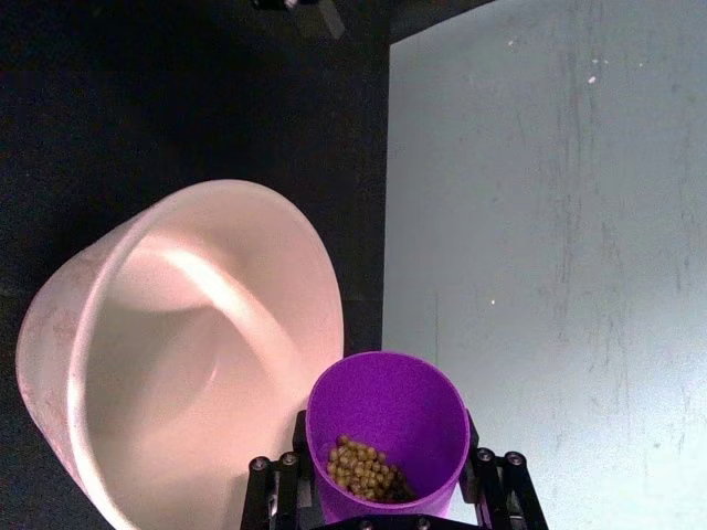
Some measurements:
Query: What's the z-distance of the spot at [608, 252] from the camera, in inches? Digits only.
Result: 23.7
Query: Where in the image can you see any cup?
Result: [387, 426]
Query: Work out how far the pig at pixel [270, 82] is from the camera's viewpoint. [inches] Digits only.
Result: No pig in view.
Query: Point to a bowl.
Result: [187, 354]
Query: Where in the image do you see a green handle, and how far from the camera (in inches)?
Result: Green handle not found.
